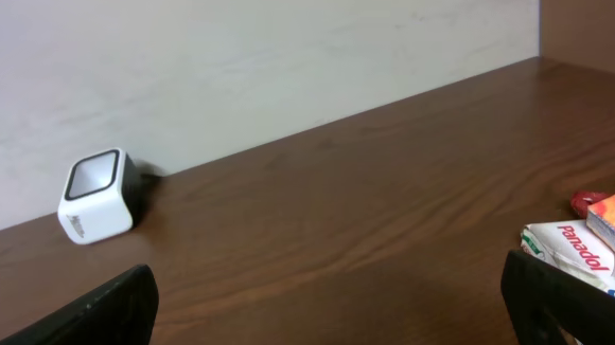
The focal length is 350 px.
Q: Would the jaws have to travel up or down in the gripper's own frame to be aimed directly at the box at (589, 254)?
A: Down.
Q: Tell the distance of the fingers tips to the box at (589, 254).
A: 23.8 centimeters.
